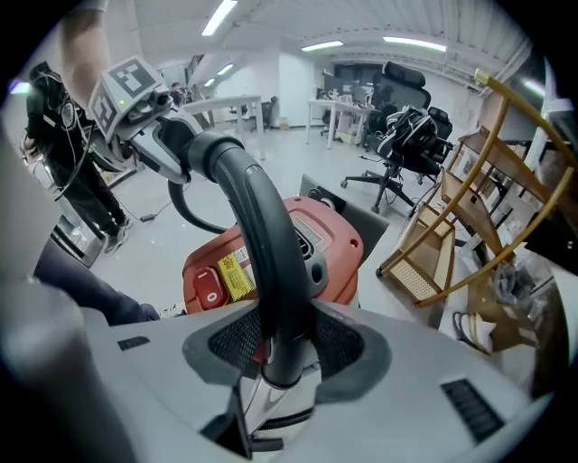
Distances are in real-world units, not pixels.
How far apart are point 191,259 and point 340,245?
206mm

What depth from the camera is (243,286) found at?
0.466ft

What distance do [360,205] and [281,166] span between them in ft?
3.149

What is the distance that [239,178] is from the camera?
0.098 m

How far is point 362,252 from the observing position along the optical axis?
0.164 metres

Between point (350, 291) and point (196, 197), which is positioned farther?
point (196, 197)

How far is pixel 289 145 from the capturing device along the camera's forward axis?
211.8 centimetres

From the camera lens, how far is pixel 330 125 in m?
1.709

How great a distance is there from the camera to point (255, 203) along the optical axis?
0.097 meters

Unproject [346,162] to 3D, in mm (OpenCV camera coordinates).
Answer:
(768, -957, 1596)

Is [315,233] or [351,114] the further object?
[351,114]

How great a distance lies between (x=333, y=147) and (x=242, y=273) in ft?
8.681

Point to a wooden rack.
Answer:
(470, 208)

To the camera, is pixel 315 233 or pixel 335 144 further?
pixel 335 144

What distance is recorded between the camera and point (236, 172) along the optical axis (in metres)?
0.099

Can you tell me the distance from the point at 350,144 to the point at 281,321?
10.941ft

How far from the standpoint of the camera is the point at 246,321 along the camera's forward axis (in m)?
0.085

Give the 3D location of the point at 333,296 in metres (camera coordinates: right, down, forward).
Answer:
(0.047, 0.064, 0.131)
